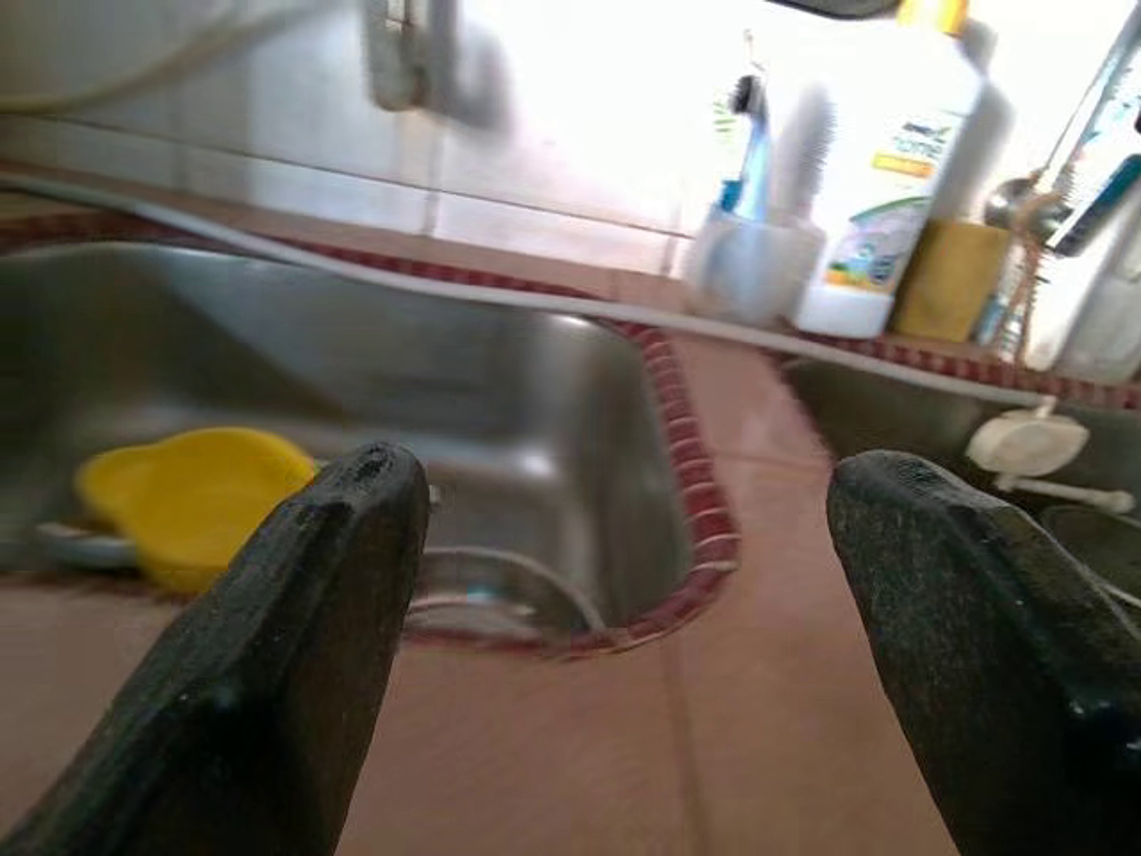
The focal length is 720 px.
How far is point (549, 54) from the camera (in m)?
0.503
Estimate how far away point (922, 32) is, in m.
0.458
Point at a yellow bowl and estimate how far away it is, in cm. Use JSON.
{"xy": [188, 494], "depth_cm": 41.8}
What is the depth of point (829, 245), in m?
0.496
